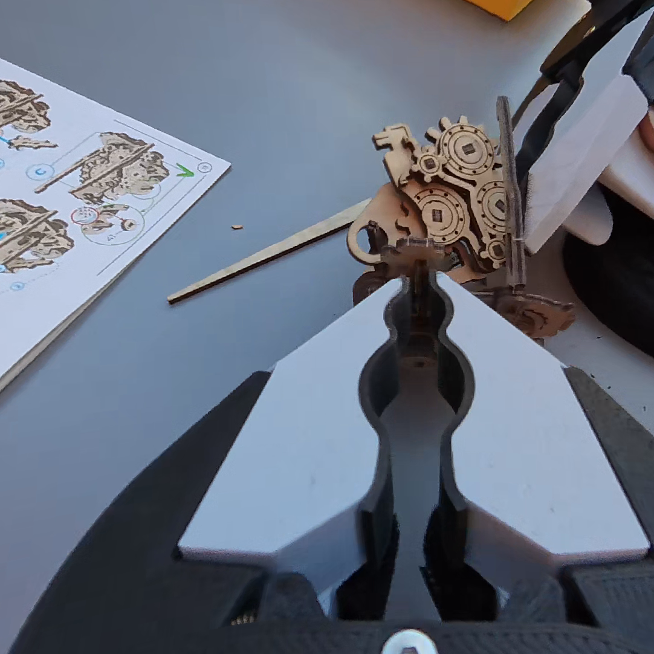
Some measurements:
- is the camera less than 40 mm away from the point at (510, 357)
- Nope
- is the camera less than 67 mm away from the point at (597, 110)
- Nope
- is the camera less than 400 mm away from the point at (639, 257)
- Yep
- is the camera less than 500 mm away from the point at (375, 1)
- Yep
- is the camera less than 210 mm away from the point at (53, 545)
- Yep
